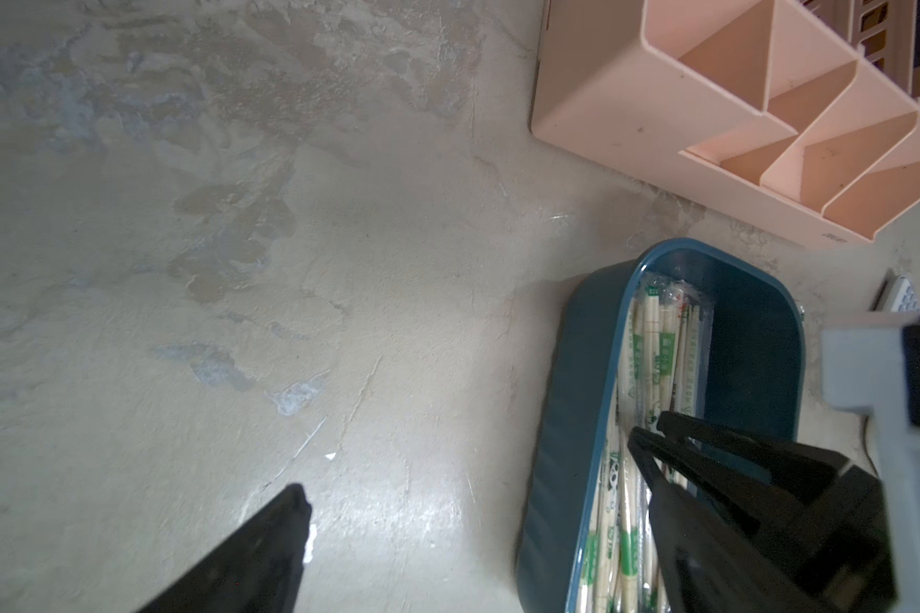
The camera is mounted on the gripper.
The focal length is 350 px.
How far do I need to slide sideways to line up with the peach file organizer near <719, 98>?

Right by 10.7 cm.

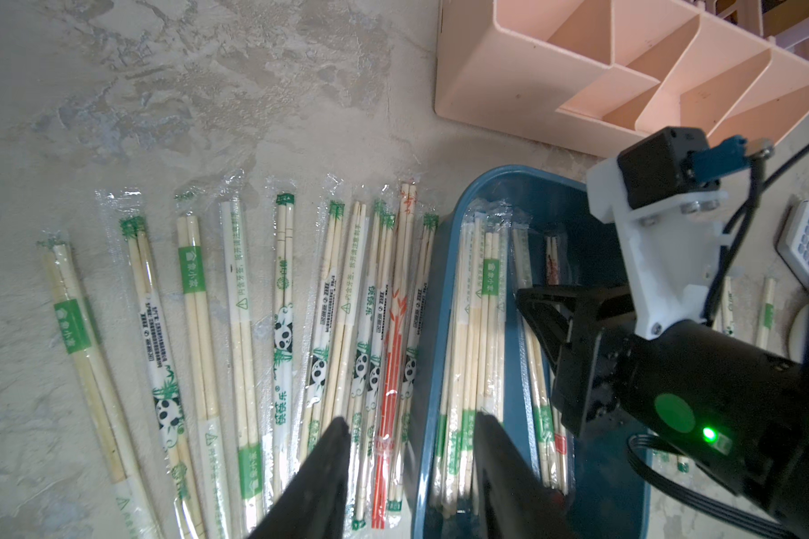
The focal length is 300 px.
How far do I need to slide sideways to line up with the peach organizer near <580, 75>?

Right by 10.1 cm.

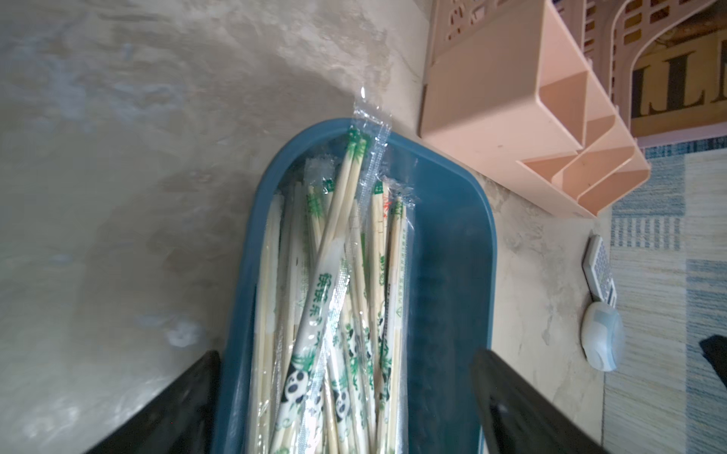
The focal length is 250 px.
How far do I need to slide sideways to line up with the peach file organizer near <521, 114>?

Right by 10.7 cm.

